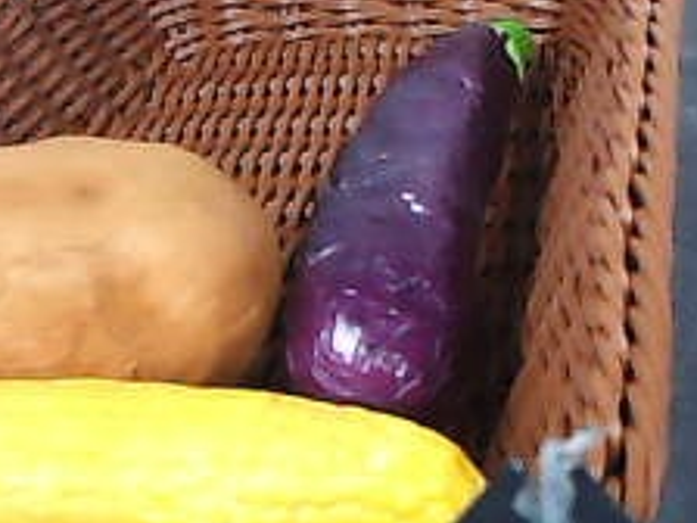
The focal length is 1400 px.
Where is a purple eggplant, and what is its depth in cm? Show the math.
Location: (381, 291)
Endpoints: (327, 188), (481, 224)
Size in the image = sqrt((481 - 327)^2 + (224 - 188)^2) = 158 px
Physical size: about 3.2 cm
Depth = focal length * physical size / size in the image = 1400 * 3.2 / 158 = 28.4 cm
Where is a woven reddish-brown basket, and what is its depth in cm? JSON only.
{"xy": [219, 1], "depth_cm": 42.6}
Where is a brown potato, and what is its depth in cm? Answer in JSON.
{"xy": [54, 256], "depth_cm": 25.2}
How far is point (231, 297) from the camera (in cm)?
26.2
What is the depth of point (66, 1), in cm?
39.5
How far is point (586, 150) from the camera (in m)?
0.307
